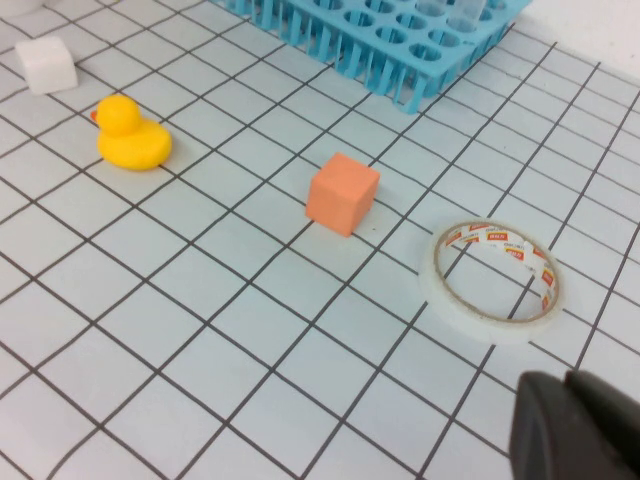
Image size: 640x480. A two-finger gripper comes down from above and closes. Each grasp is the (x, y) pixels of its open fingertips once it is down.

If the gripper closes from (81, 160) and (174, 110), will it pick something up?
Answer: Yes

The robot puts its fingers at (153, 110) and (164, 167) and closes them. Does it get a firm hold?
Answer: No

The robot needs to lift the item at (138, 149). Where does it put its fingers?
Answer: [[95, 169], [159, 104]]

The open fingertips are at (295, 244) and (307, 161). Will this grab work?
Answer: No

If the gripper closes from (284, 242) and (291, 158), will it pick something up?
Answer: No

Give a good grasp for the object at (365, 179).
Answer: [[304, 186], [374, 226]]

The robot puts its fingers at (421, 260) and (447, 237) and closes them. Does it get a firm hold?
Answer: No

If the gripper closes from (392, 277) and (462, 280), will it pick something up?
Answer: Yes

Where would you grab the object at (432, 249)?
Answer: [[414, 237], [454, 261]]

